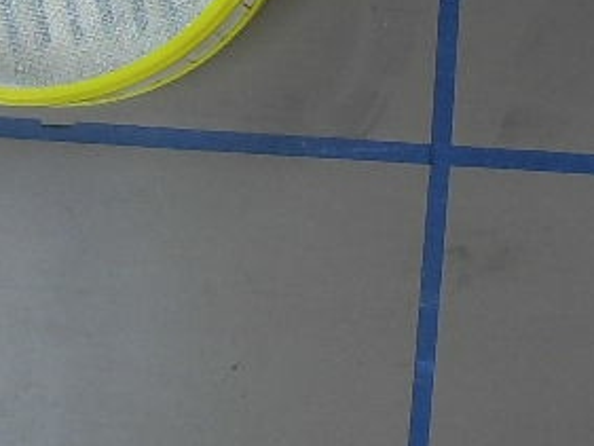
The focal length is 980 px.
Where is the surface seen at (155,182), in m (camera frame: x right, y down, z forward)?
(-0.067, -0.020, 0.479)

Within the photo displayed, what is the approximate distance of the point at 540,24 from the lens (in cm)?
46.1

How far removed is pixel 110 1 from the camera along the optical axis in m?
0.437

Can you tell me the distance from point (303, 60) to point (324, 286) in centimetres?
11.0

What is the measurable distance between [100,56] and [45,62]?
24 millimetres

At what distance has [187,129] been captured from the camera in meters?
0.475

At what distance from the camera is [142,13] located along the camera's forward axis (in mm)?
438

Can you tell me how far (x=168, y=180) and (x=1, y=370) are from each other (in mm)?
121

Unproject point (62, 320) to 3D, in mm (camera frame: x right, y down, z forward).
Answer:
(-111, 46, 490)

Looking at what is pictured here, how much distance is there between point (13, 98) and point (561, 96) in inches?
9.76

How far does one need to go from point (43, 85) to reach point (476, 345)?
0.235 meters

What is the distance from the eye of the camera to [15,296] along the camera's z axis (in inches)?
19.28

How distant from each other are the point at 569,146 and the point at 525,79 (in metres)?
0.040

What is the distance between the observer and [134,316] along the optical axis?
48.8 cm

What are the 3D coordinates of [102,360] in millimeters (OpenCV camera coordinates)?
(-92, 65, 492)

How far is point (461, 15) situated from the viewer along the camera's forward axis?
462mm

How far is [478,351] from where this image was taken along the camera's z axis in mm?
483

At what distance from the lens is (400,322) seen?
0.483m
